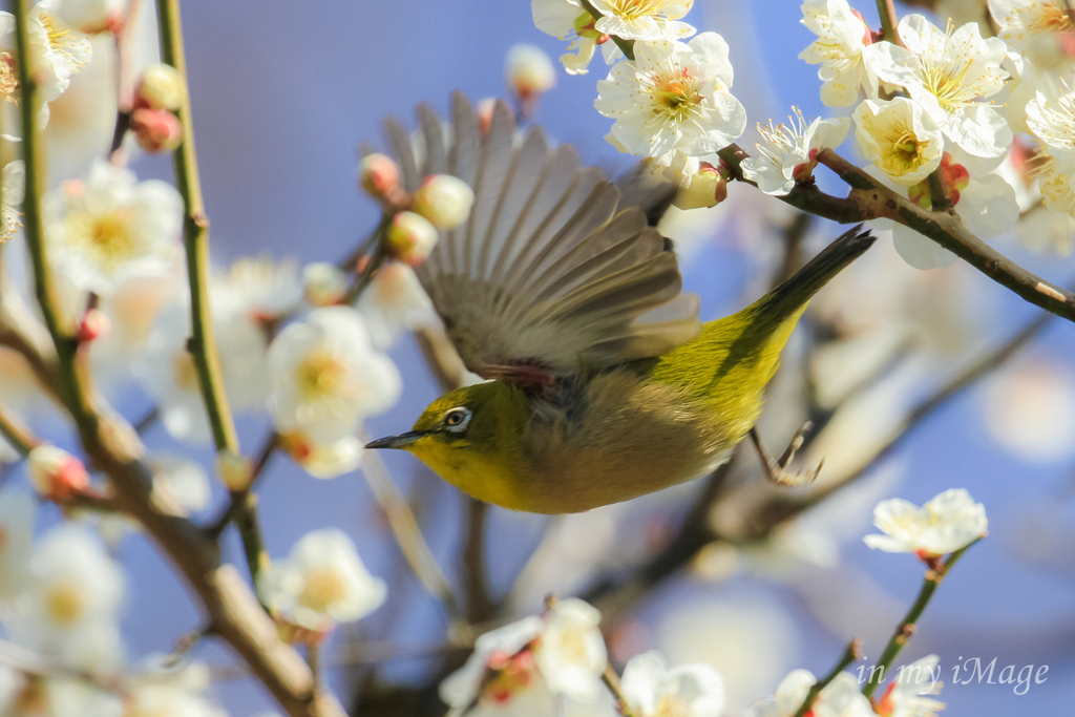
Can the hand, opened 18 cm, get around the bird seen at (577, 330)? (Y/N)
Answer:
Y
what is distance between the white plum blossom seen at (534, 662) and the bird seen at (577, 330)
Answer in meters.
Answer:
around 0.072 m
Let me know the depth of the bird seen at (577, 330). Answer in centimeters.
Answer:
around 23.6 cm
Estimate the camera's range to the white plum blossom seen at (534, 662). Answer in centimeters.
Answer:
around 26.2 cm
